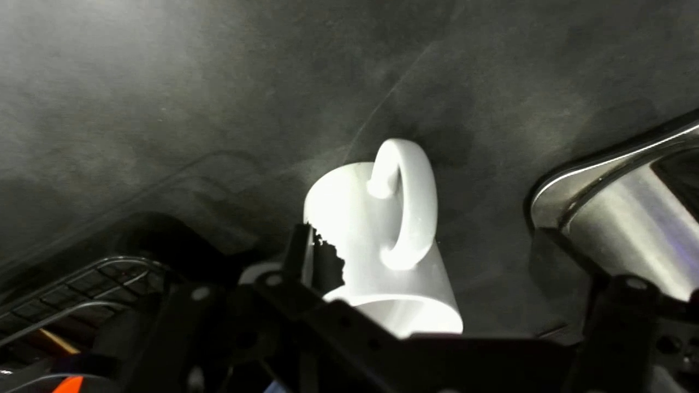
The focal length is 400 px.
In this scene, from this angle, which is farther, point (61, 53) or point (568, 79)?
point (568, 79)

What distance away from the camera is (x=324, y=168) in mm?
269

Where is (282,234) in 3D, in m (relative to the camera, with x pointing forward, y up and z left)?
(0.310, -0.030, 0.053)

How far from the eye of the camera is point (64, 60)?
209 mm

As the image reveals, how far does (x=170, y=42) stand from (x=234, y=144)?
0.067m

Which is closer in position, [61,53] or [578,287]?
[578,287]

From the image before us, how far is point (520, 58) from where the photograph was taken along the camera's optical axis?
0.227 metres

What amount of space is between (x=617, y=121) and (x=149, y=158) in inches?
11.92

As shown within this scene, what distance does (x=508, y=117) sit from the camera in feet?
0.829

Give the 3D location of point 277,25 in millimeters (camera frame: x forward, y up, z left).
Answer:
(205, 88, 37)

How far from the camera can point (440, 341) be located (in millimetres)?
92

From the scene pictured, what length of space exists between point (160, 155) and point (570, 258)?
23.1cm

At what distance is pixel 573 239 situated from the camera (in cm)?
29.3

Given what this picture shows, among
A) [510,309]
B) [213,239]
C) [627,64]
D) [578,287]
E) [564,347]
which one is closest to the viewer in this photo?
[564,347]

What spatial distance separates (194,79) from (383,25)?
0.350 ft

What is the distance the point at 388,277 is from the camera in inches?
7.38

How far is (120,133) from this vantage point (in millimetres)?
240
